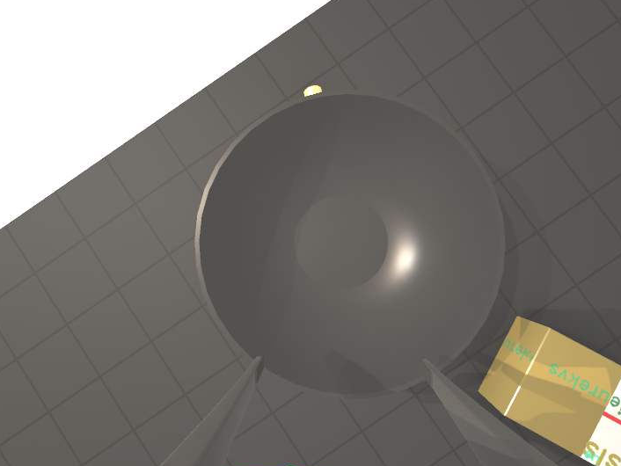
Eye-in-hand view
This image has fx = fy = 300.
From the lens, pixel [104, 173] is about 271 mm away.
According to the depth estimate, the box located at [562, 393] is 213 mm from the camera.
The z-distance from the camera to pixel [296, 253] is 258 mm.
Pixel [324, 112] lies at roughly 210 mm from the camera.
